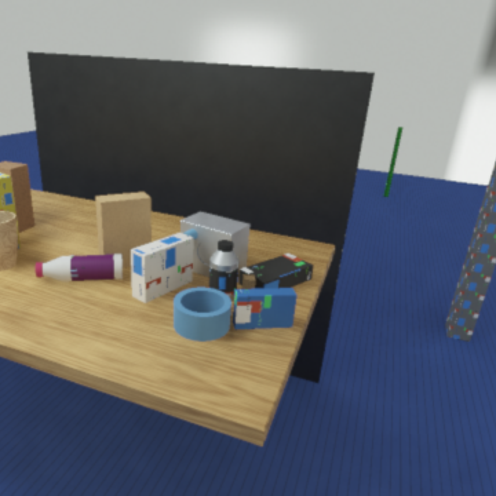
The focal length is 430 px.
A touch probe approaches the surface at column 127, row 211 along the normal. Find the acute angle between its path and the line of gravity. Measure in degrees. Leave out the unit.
90

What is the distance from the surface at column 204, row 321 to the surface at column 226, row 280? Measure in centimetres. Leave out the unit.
13

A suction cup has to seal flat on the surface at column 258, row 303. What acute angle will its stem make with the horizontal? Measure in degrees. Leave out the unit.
1

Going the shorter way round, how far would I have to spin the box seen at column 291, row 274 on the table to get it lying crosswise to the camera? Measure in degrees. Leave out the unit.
43

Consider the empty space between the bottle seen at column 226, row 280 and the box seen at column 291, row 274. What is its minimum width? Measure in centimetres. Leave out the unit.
3

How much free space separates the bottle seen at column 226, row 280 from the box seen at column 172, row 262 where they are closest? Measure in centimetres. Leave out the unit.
6

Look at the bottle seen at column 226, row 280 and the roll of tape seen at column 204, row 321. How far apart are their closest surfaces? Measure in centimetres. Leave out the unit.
4

